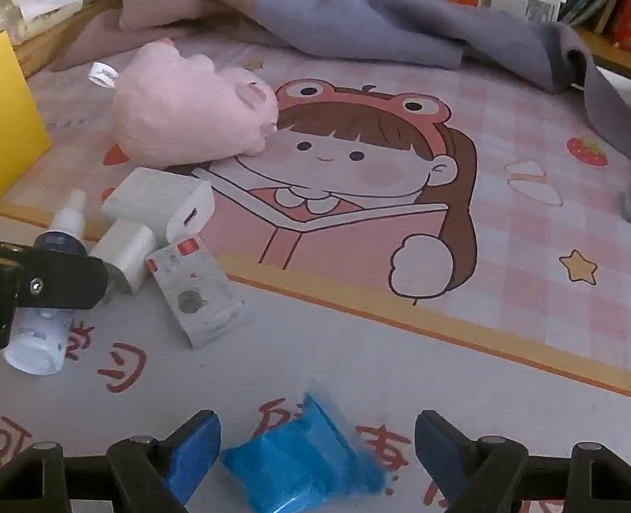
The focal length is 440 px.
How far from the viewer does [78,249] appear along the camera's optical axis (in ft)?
0.699

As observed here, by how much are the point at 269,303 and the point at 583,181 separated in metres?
0.240

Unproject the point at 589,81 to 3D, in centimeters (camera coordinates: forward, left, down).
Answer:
(31.9, -24.2, -16.5)

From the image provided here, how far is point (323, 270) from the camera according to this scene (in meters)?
0.226

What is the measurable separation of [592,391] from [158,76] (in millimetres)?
292

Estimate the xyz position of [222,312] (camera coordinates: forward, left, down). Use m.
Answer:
(0.193, 0.042, 0.025)

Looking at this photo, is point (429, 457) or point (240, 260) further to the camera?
point (240, 260)

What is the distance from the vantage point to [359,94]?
349mm

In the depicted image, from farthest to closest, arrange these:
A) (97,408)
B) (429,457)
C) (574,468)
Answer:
(97,408) → (429,457) → (574,468)

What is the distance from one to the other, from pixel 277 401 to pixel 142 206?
12.6 centimetres

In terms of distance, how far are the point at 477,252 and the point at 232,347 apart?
139mm

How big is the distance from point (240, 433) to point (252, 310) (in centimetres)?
6.2

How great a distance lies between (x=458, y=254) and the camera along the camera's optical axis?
23.1 centimetres

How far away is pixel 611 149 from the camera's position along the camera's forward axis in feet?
1.013

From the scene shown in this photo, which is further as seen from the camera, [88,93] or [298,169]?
[88,93]

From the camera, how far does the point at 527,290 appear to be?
214 mm

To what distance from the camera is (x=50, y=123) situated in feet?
1.188

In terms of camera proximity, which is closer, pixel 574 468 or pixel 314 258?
pixel 574 468

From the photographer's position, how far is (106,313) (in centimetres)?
21.2

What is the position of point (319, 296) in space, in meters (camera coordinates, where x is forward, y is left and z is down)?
(0.215, -0.002, 0.019)

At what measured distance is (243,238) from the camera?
9.57 inches

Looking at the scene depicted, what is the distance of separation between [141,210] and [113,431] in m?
0.115

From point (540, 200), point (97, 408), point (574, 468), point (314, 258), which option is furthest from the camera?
point (540, 200)
